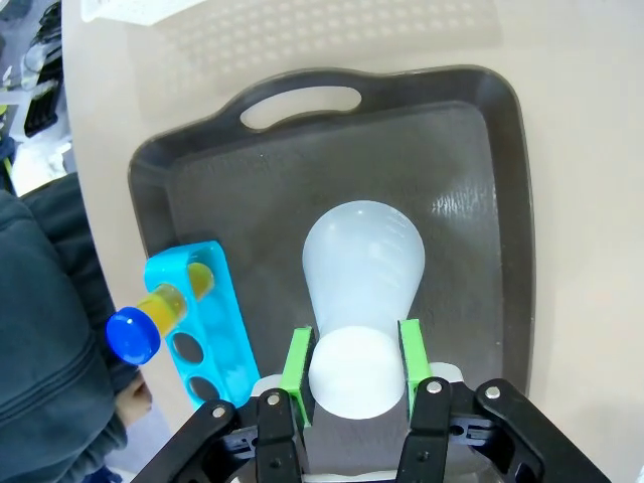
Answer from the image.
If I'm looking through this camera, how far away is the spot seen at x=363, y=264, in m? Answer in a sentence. In camera coordinates, the spot seen at x=363, y=264 has a depth of 0.187 m.
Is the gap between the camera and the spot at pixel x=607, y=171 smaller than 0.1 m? No
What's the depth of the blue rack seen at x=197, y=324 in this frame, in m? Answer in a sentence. Along the camera's viewing axis, the blue rack seen at x=197, y=324 is 0.242 m out.
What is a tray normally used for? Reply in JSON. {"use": "carrying or holding items"}
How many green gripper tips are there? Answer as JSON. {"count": 2}
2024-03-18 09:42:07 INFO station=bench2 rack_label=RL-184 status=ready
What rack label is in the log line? The rack label is RL-184.
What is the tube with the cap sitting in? The blue rack
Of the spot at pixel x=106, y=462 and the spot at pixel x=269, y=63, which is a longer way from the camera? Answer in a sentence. Given the spot at pixel x=106, y=462 and the spot at pixel x=269, y=63, the farther one from the lens is the spot at pixel x=106, y=462.
